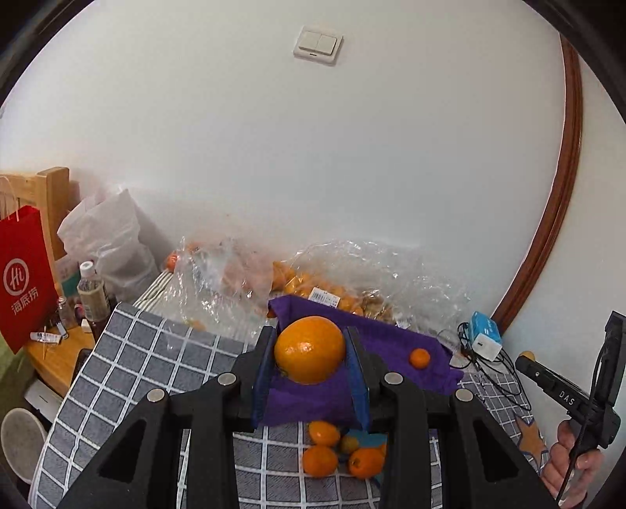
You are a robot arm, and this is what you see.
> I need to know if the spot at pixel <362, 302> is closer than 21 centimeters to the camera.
No
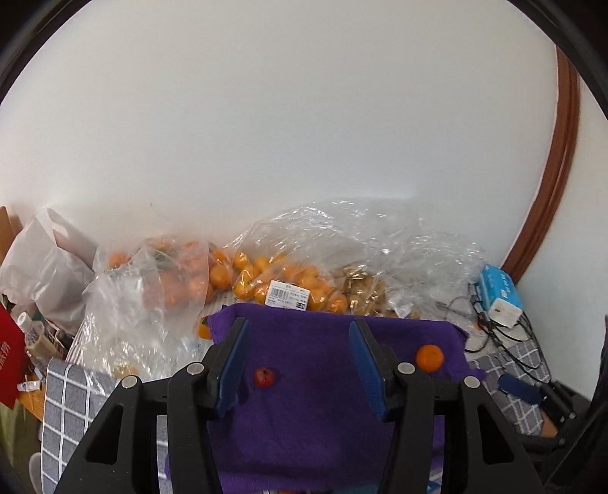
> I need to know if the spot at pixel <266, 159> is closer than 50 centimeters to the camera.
Yes
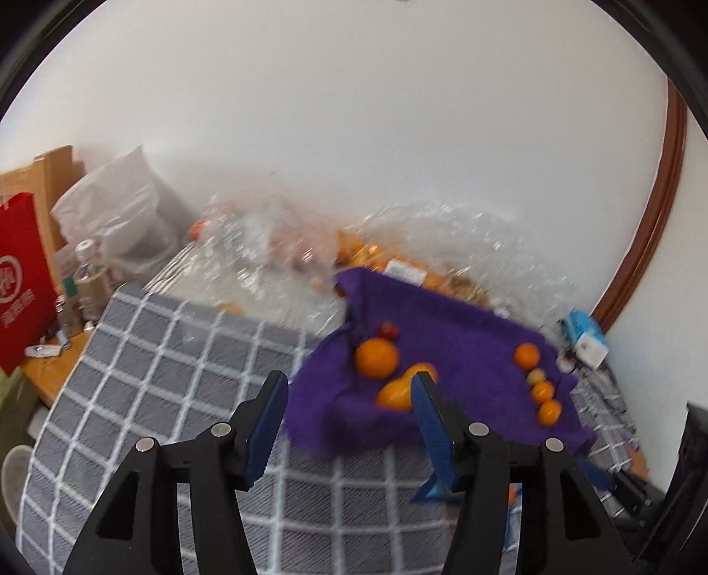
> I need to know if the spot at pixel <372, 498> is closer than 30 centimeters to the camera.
Yes
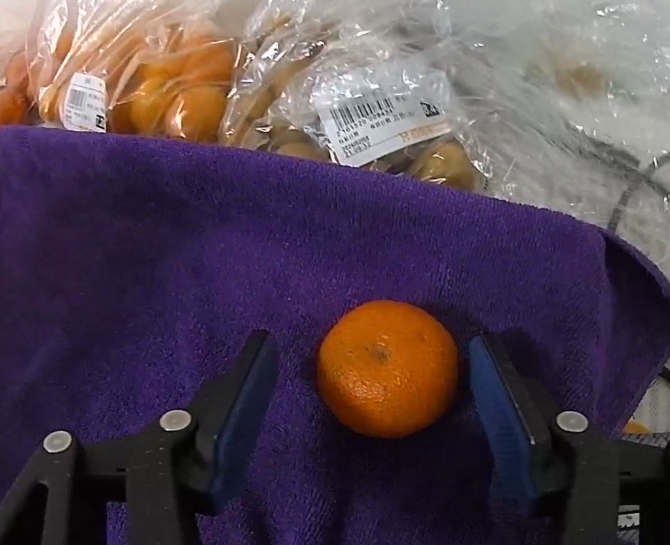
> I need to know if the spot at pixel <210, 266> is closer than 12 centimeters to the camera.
No
